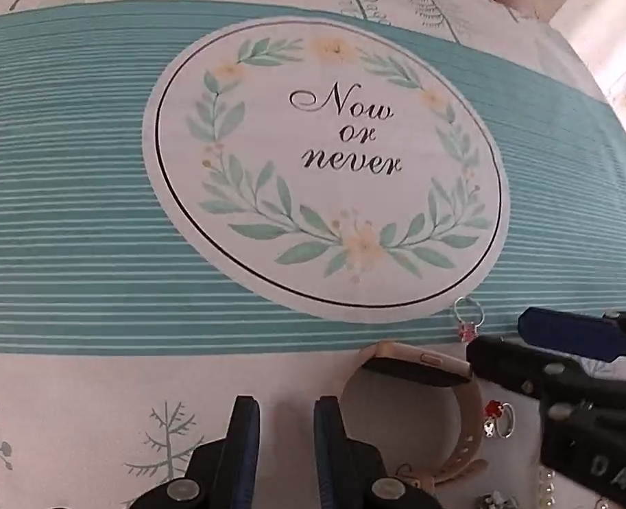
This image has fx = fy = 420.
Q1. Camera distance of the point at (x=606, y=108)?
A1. 345 millimeters.

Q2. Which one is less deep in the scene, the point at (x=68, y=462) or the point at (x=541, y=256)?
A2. The point at (x=68, y=462).

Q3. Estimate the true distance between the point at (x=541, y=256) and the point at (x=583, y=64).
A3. 329 millimeters.

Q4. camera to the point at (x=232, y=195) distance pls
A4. 181 millimeters.

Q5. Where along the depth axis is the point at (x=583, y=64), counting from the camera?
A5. 377 millimeters.

